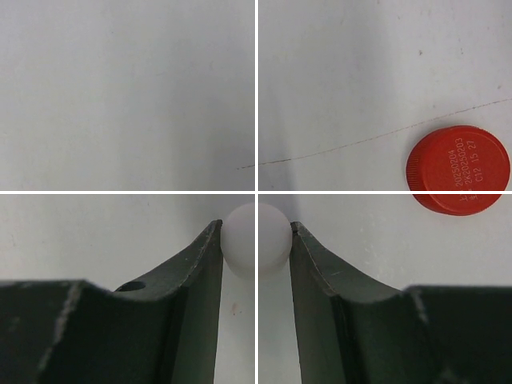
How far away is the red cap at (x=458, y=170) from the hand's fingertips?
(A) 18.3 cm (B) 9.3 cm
B
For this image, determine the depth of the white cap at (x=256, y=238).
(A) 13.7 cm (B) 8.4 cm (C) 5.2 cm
A
